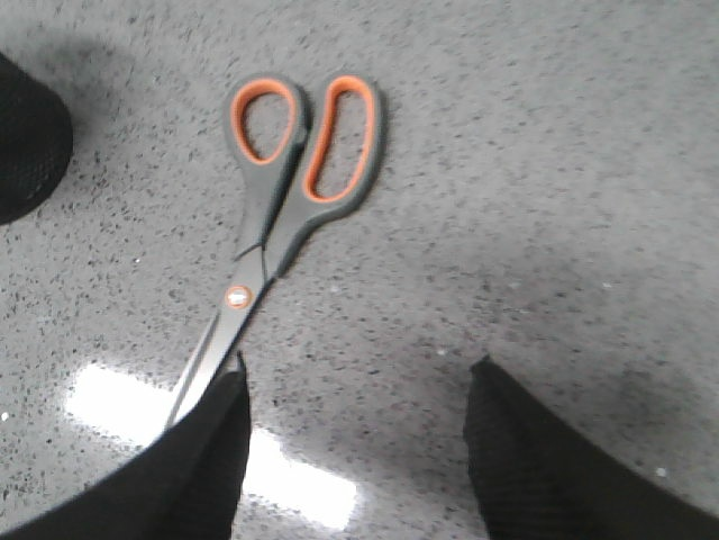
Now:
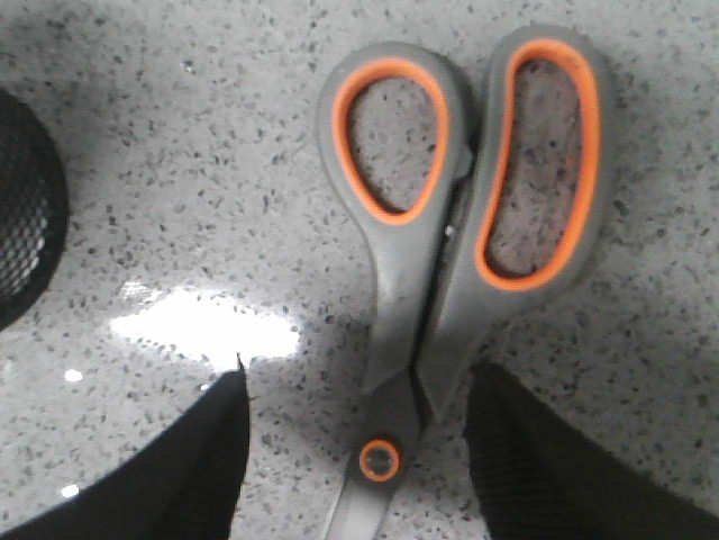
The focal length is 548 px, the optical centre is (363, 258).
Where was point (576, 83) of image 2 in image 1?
[365, 101]
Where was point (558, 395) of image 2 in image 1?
[350, 272]
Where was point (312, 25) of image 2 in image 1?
[230, 64]
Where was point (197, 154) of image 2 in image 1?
[154, 127]
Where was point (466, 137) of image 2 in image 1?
[305, 123]
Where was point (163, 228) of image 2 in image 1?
[127, 166]
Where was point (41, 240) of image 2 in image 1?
[52, 165]
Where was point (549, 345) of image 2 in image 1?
[346, 244]
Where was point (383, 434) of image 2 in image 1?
[241, 283]
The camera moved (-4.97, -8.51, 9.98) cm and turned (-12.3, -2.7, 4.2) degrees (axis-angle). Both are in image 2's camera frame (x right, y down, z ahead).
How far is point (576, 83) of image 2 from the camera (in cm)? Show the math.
In image 1: (365, 101)
Lens distortion: small
Corrected for the turn = (365, 101) rotated by (12.3, 2.7, -4.2) degrees = (375, -38)
Disparity in x = 375 − 576 = -201 px
Pixels from centre = 375 − 363 = 12 px
Depth = (focal length × move right − pixels from centre × move ahead) ÷ disparity = (548 × (-4.97) − 12 × 9.98) ÷ (-201) = (-2723.56 − 119.76) ÷ (-201) = -2843.32 ÷ (-201) = 14.1 cm
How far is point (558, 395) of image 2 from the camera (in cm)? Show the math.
In image 1: (350, 272)
Lens distortion: small
Corrected for the turn = (350, 272) rotated by (12.3, 2.7, -4.2) degrees = (373, 153)
Disparity in y = 153 − 395 = -242 px
Pixels from centre = 153 − 258 = -105 px
Depth = (focal length × move down − pixels from centre × move ahead) ÷ disparity = (548 × (-8.51) − (-105) × 9.98) ÷ (-242) = (-4663.48 − (-1047.9)) ÷ (-242) = -3615.58 ÷ (-242) = 14.9 cm
